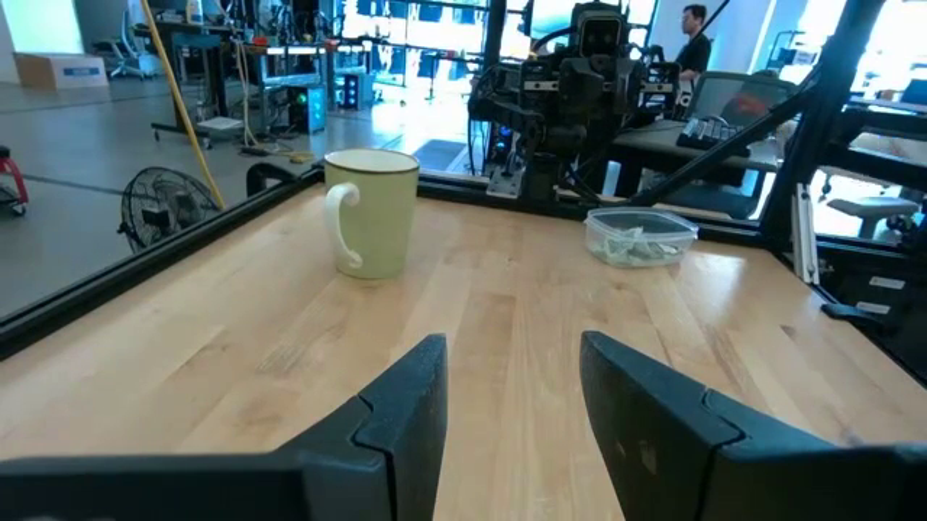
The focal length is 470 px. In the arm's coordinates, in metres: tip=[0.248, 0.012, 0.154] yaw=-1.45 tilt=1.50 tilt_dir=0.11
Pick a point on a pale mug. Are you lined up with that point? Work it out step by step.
Pale mug: pixel (371, 175)
Going straight down, the gripper lands: below the picture
Gap right in the picture ≈ -0.094 m
Gap up in the picture ≈ 0.338 m
Picture right, in the arm's axes = (cos(yaw), sin(yaw)) = (cos(-1.45), sin(-1.45)) = (0.121, -0.993)
Picture up, in the arm's axes = (-sin(yaw), cos(yaw)) = (0.993, 0.121)
Move = gap right * picture right + gap up * picture up = -0.094 * (0.121, -0.993) + 0.338 * (0.993, 0.121) = (0.324, 0.134) m
Goal = tip + move = (0.248, 0.012) + (0.324, 0.134) = (0.572, 0.146) m
Distance to move = sqrt(0.324^2 + 0.134^2) = 0.351 m
Lined up (within 0.02 m)? 0.351 >= 0.02, so no
